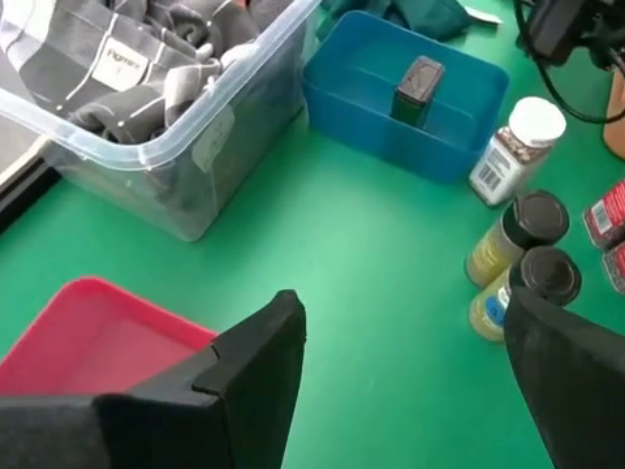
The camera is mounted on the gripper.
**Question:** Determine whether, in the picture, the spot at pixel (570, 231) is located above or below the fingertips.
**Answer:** above

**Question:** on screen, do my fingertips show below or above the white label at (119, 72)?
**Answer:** below

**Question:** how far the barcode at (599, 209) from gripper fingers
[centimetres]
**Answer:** 38 cm

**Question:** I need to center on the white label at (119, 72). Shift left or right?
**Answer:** left

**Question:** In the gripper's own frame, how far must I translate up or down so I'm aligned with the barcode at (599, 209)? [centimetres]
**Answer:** down by 6 cm

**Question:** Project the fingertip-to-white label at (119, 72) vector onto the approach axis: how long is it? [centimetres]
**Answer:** 20 cm

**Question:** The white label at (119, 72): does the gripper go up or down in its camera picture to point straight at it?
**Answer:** up

